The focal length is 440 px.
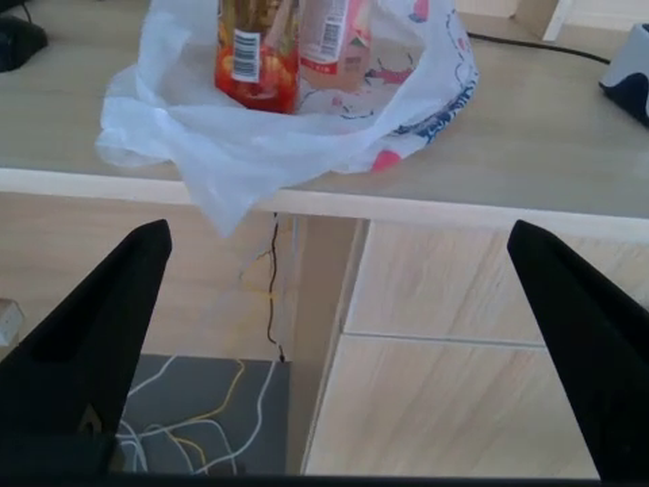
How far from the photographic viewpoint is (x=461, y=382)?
447 mm

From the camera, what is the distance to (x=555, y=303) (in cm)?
11.1

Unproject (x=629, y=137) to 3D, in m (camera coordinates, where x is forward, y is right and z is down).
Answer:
(0.410, 0.276, -0.095)

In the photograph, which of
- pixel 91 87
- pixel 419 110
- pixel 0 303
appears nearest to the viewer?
pixel 419 110

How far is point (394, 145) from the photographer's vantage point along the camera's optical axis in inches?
12.04

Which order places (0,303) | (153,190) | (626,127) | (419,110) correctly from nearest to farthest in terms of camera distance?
(153,190)
(419,110)
(626,127)
(0,303)

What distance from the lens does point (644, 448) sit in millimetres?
79

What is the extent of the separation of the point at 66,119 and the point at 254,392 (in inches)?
36.73

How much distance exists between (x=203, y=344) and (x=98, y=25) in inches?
33.17

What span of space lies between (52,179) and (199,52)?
0.449 ft

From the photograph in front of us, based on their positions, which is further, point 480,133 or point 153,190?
point 480,133

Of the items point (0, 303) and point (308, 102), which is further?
point (0, 303)

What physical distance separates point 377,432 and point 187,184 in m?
0.390

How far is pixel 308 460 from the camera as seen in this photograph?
57.0 centimetres

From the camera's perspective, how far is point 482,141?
1.212 ft

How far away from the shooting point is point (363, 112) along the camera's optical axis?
0.367 meters

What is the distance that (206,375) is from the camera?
1.149 metres

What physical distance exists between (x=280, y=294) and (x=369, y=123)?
2.385 feet

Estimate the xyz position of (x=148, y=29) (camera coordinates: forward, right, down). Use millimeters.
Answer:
(313, -123, -150)

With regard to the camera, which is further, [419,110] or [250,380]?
[250,380]

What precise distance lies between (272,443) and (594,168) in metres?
0.938

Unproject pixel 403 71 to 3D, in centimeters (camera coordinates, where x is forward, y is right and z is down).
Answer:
(42.1, 7.5, -16.0)

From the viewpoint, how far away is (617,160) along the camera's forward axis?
372mm
